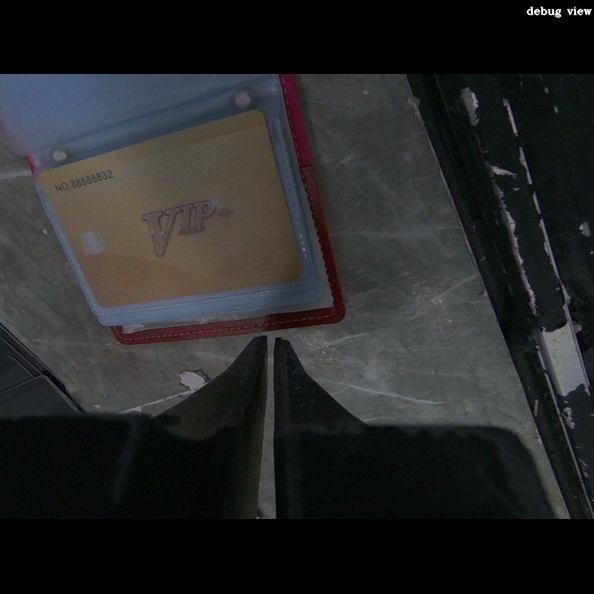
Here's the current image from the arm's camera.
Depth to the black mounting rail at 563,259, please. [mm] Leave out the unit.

126

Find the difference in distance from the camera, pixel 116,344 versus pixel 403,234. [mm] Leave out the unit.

50

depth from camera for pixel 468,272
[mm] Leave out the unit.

135

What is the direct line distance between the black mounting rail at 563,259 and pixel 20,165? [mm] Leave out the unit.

195

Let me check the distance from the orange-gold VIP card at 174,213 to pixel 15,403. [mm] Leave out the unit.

166

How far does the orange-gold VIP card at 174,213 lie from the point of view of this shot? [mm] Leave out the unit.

133

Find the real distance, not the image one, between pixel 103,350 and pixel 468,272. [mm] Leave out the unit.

161

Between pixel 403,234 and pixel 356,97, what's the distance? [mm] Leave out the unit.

45

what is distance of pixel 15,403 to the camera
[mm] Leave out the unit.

215

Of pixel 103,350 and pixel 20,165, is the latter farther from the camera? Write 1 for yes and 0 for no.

0

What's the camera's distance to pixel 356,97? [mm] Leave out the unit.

117

